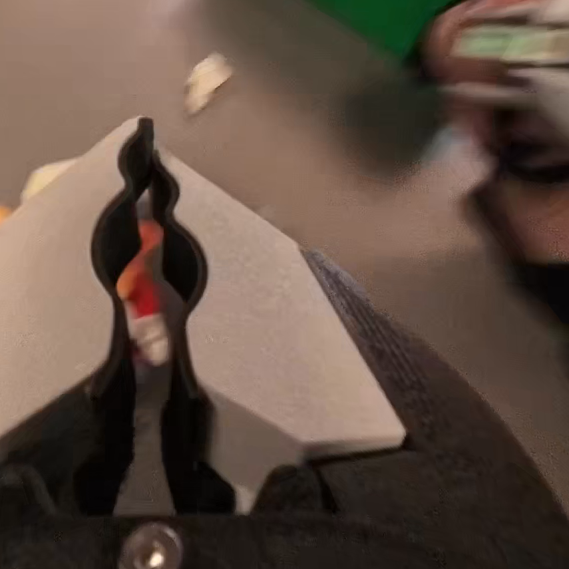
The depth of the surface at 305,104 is 37 cm.
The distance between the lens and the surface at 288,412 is 7 cm.
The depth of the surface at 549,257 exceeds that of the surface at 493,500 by 29 cm.
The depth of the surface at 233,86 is 33 cm.
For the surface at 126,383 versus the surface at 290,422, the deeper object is the surface at 126,383.
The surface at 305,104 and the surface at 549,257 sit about 17 cm from each other.
